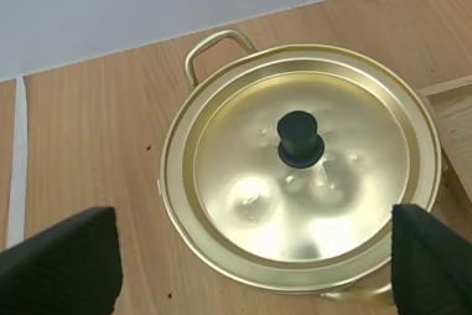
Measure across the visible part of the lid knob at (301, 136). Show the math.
Real size ≈ 3.4 cm
Edges: (301, 110), (301, 168)
Size in pixels = 168 - 110 = 58 px
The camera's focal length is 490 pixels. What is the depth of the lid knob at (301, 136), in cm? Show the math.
Distance = focal length × real size / size in pixels = 490 × 3.4 / 58 = 28.7 cm
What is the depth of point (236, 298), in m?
0.321
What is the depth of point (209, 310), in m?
0.317
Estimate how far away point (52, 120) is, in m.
0.417
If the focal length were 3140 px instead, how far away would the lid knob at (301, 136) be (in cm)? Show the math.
Distance = focal length × real size / size in pixels = 3140 × 3.4 / 58 = 184.1 cm
